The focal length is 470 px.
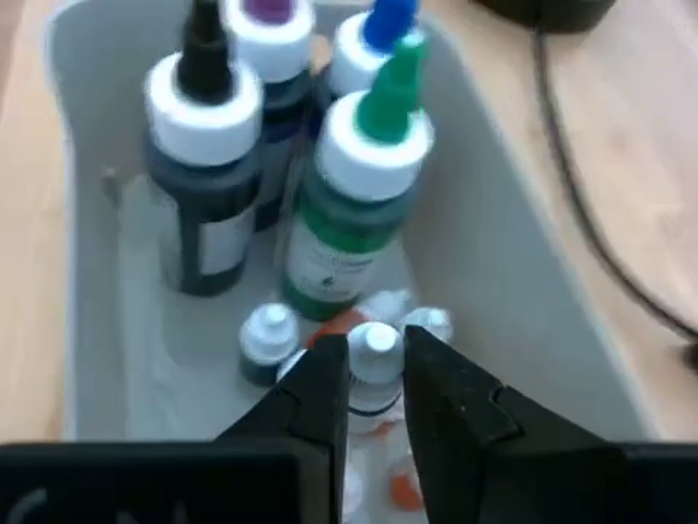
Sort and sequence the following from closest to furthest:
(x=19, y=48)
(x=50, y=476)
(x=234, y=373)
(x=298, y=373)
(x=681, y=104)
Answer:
(x=50, y=476)
(x=298, y=373)
(x=234, y=373)
(x=19, y=48)
(x=681, y=104)

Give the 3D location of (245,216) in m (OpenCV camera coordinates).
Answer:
(-0.033, -0.014, 0.148)

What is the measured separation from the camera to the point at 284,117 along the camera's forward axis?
0.15m

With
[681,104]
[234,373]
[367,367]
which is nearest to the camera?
[367,367]

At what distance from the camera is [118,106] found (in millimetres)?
165

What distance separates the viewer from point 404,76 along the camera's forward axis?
0.10 metres

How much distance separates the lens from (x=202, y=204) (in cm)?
13.1

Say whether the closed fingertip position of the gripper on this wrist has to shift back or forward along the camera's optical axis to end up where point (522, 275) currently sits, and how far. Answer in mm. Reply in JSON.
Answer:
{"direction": "forward", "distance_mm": 43}

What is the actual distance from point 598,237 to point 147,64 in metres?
0.23

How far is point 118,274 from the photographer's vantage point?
182mm

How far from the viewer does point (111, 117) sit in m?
0.17

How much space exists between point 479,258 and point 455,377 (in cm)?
10.0

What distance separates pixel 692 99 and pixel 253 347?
0.37m

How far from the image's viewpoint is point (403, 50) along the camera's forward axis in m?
0.10

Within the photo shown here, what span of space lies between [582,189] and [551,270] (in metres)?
0.16

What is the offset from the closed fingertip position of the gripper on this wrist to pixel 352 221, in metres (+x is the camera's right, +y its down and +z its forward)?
(-0.005, -0.030, 0.023)

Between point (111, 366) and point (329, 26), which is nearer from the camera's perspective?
point (111, 366)

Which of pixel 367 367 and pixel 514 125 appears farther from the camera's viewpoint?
pixel 514 125

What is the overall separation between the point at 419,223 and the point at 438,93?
53 mm

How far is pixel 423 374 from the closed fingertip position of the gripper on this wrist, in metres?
0.03

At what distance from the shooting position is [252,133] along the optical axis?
0.12 meters

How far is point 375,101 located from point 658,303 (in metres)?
0.21

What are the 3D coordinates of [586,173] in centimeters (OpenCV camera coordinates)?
(14.1, -5.2, 28.5)

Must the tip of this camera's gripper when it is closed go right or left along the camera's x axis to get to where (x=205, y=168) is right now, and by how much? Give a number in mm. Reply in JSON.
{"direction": "left", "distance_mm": 44}

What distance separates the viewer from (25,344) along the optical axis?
0.17m

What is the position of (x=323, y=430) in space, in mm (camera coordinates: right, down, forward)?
(-3, 22, 62)
